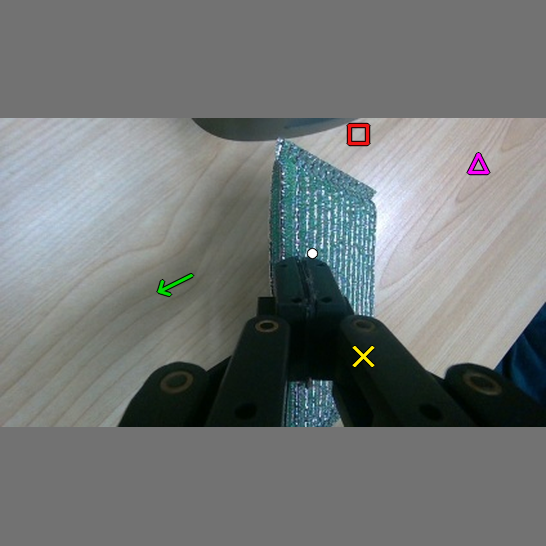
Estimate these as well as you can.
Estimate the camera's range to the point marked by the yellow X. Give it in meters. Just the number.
0.062
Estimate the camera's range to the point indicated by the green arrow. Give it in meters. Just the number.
0.153
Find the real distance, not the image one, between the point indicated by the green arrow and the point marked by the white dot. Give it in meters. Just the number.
0.086
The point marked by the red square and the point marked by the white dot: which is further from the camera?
point marked by the red square
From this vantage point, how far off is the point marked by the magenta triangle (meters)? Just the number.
0.205
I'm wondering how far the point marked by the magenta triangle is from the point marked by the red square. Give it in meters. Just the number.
0.101
